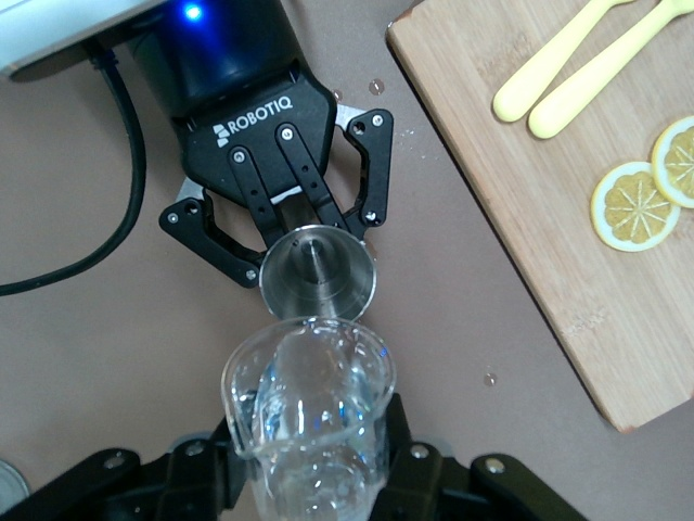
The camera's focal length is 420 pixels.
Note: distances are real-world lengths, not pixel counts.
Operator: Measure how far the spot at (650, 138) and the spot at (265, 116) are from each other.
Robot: 0.248 metres.
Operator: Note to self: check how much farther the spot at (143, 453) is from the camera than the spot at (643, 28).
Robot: 0.077 metres.
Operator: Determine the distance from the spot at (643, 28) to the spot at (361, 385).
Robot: 0.272 metres.
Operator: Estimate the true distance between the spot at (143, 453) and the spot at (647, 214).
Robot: 0.405 metres.
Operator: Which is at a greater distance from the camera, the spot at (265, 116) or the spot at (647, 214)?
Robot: The spot at (647, 214).
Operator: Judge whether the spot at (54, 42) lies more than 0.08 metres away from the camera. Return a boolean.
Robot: True
